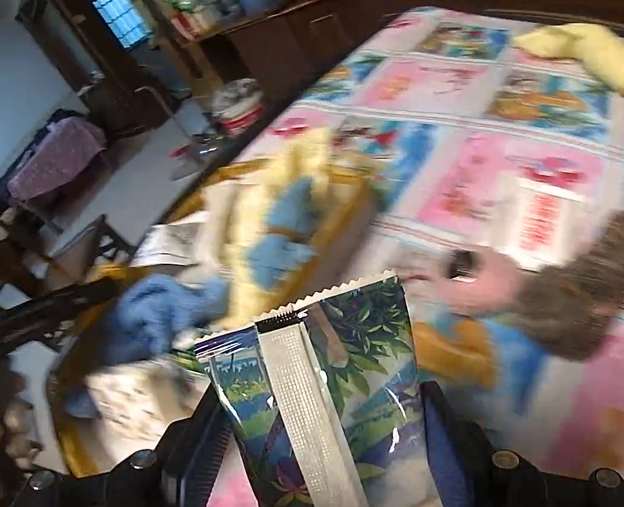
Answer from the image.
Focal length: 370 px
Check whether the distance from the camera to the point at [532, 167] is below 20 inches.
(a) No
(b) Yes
b
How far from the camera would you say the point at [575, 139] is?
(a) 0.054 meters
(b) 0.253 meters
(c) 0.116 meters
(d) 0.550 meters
b
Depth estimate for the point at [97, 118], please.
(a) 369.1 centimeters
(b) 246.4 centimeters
a
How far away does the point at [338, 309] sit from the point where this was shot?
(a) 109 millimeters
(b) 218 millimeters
a
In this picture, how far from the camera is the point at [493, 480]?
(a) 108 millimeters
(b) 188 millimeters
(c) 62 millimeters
c
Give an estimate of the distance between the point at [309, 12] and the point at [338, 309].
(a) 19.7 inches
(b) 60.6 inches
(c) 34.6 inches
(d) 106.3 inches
b
